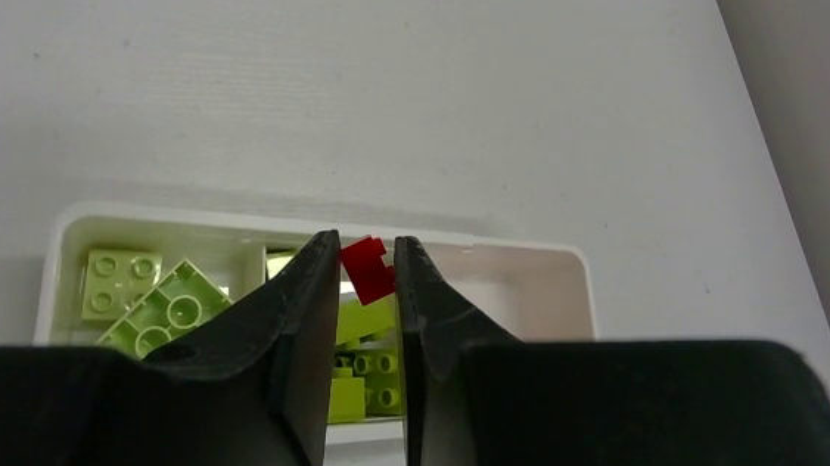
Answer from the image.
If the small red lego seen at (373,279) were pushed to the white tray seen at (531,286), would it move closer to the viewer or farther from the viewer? farther
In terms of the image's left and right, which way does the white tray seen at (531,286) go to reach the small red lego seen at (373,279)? left
